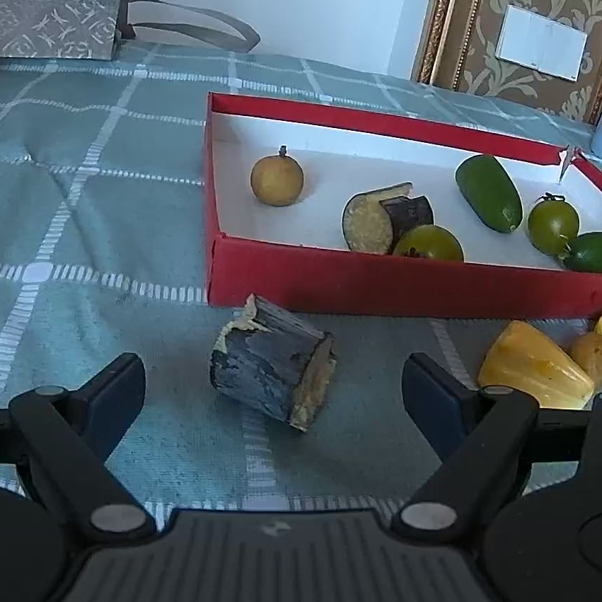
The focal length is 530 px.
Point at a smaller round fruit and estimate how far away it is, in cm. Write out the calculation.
Pixel: (278, 177)
Endpoints: (262, 158), (292, 202)
Size in the image = √((292 − 262)² + (202 − 158)²) = 53 px
Real size ≈ 2.9 cm
Distance from the camera = focal length × real size ÷ size in the image = 530 × 2.9 ÷ 53 = 29.0 cm
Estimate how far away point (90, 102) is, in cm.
39.3
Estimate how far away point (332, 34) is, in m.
0.793
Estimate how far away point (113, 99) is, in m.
0.407
